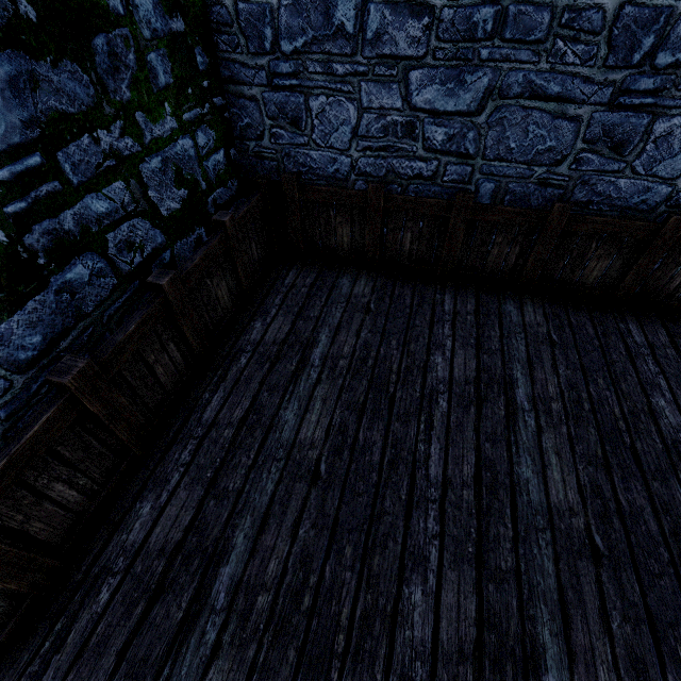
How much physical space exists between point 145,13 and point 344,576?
164 inches

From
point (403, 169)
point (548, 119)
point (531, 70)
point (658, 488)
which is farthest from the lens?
point (403, 169)

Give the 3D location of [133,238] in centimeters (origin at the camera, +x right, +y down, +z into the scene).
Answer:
(-165, -81, 272)

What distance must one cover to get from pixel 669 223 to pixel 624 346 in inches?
48.2

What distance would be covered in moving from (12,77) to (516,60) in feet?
11.2

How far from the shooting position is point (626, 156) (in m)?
3.01

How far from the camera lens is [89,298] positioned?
245 centimetres

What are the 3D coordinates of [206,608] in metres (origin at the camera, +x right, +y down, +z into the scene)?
(-0.84, 1.68, 2.13)

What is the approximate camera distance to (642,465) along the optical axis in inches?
108

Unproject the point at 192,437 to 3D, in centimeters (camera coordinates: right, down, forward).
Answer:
(-127, 83, 291)

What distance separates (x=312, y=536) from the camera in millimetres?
2398

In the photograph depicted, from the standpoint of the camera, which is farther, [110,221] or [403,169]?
[403,169]

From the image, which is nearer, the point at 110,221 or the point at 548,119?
the point at 110,221

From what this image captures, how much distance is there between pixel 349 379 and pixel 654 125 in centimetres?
335

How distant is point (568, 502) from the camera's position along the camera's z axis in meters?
2.54

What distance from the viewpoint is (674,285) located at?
3.69 metres

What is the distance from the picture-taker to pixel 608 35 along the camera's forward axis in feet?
8.29

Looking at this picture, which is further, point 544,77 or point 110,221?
point 544,77

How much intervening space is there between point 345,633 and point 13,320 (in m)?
2.71

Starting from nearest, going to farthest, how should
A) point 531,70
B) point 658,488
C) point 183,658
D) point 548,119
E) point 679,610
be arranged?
point 183,658 < point 679,610 < point 658,488 < point 531,70 < point 548,119

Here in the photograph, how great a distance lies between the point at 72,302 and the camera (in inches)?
91.9

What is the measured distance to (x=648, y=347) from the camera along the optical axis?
3.57 metres

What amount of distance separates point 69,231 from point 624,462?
4.42 m
